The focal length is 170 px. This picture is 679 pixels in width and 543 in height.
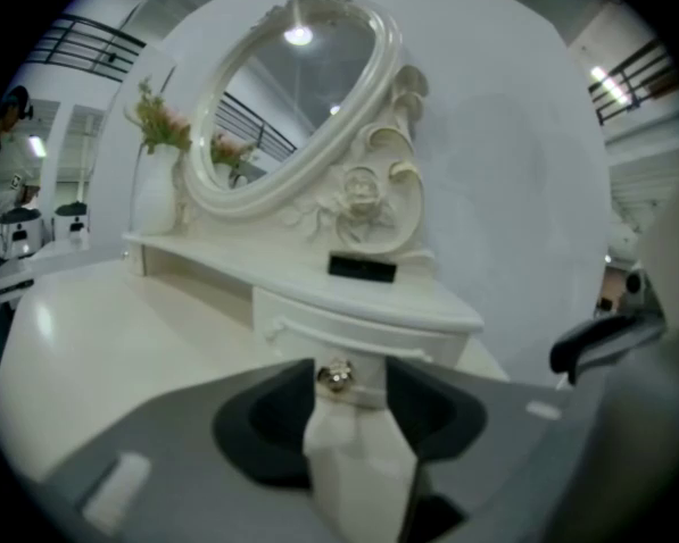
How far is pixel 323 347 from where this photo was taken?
0.411 ft

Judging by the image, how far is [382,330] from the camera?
103 millimetres

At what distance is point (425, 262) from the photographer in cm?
21.2

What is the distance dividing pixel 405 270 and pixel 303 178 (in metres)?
0.196

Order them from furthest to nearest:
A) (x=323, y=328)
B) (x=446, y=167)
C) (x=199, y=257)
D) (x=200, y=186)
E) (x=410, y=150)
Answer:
(x=200, y=186), (x=446, y=167), (x=410, y=150), (x=199, y=257), (x=323, y=328)

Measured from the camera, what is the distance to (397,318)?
10.0 cm

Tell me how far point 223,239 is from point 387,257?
0.315 m

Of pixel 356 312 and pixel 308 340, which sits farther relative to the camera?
pixel 308 340

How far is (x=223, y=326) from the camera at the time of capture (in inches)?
7.55

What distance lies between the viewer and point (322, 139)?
21.0 centimetres

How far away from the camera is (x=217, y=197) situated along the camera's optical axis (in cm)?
28.8

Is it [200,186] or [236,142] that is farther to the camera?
[236,142]

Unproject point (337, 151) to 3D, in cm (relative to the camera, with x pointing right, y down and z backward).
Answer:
(-0.5, -17.0, -21.5)

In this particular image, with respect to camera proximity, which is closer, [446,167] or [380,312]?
[380,312]

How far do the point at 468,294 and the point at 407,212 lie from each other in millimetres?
179

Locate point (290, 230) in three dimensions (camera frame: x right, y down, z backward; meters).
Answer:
(-0.077, -0.065, -0.262)

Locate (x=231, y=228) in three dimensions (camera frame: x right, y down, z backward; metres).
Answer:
(-0.209, -0.083, -0.300)

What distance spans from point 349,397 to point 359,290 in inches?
3.51

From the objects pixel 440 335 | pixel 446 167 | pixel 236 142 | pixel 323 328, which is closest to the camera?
pixel 440 335

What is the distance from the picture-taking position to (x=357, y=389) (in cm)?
11.5

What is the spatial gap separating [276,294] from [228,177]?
0.494 m

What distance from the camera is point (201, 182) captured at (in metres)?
0.304

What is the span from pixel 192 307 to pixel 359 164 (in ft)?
1.061
